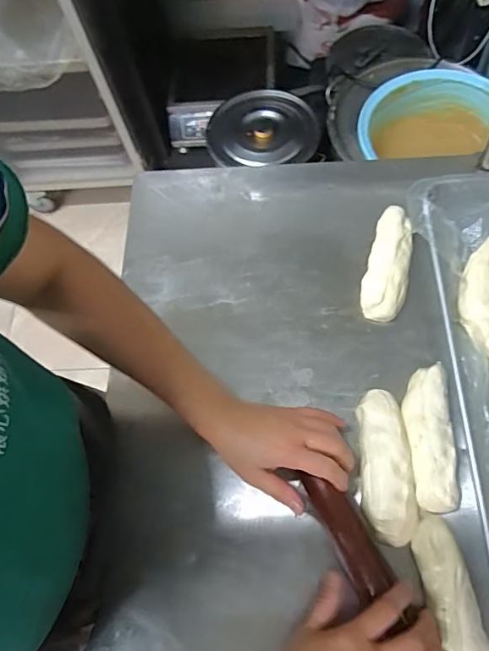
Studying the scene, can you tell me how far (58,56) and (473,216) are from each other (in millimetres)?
1172

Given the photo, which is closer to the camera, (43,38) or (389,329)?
(389,329)

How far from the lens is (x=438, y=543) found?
456 mm

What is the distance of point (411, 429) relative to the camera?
500 mm

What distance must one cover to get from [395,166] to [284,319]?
28.5cm

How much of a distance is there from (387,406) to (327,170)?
0.370 m

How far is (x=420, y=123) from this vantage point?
3.828 feet

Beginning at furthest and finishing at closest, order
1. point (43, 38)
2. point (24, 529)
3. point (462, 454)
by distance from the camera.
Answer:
point (43, 38) > point (462, 454) > point (24, 529)

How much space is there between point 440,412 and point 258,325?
0.766 feet

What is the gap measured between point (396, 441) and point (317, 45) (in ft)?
5.271

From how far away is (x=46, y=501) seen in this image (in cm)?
30.3

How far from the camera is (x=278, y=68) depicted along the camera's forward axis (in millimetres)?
1835

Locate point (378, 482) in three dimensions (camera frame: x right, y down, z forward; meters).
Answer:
(0.141, 0.162, 0.484)

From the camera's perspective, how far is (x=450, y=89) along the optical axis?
1.091m

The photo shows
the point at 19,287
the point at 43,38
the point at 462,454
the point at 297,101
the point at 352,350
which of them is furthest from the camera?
the point at 297,101

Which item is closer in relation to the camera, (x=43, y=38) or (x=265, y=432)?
(x=265, y=432)

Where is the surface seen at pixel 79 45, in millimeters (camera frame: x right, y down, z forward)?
(-405, -702, 1243)

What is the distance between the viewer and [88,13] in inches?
46.81

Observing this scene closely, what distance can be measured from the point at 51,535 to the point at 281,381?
0.313 meters

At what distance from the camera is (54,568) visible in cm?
32.6

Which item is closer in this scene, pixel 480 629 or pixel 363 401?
pixel 480 629

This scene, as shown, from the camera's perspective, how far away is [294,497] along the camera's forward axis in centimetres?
45.3

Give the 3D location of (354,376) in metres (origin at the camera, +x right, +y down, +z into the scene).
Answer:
(0.131, 0.060, 0.554)
